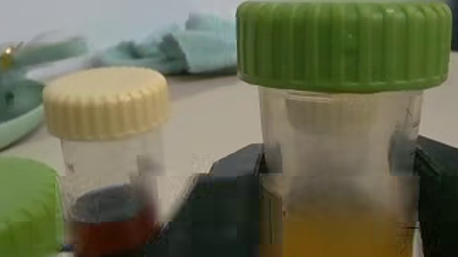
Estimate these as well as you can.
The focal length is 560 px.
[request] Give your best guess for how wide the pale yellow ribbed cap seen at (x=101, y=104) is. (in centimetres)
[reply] Around 3.2 centimeters across.
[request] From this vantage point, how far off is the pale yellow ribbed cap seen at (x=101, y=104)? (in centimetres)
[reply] 14.2 centimeters, roughly.
